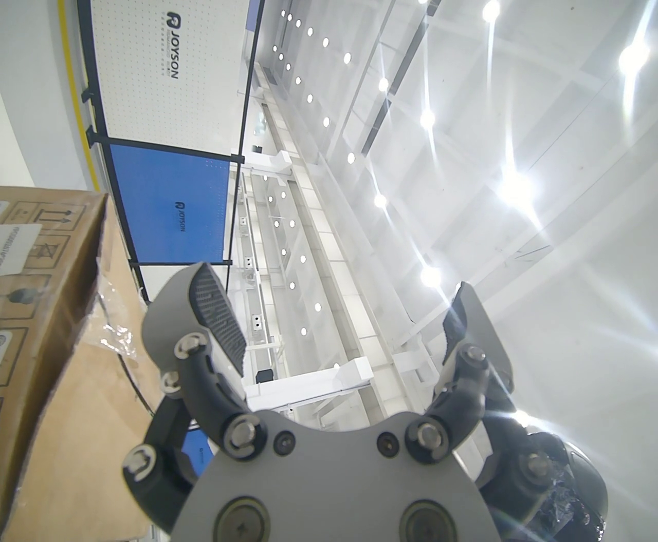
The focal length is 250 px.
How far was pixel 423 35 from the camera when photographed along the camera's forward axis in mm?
4645

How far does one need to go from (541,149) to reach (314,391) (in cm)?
599.4

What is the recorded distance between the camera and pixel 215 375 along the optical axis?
7.4cm

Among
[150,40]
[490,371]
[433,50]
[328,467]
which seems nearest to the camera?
[328,467]

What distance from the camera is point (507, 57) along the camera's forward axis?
3.567 metres

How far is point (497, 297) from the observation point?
405.2 centimetres

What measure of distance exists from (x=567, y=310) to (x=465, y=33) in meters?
4.919

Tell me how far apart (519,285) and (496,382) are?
4663 mm

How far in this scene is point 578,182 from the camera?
3.148m

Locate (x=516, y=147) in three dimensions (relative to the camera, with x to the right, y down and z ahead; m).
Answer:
(2.795, -1.931, 3.684)

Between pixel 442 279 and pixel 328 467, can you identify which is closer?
pixel 328 467

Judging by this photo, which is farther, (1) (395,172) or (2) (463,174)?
(1) (395,172)

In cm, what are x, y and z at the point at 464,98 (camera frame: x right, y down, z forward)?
(227.5, -307.7, 421.7)

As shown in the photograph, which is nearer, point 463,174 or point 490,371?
point 490,371

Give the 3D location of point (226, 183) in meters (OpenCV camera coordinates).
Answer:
(-1.053, -0.839, 2.327)

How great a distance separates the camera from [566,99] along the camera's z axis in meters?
3.076

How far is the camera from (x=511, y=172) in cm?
378.9

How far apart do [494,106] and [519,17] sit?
134.8cm

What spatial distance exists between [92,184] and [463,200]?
496.0 cm

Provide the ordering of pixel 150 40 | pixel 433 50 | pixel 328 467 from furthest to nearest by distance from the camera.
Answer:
pixel 433 50 → pixel 150 40 → pixel 328 467

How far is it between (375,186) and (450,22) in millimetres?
3361

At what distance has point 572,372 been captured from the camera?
10.581 feet

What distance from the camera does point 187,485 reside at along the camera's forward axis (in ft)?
0.208
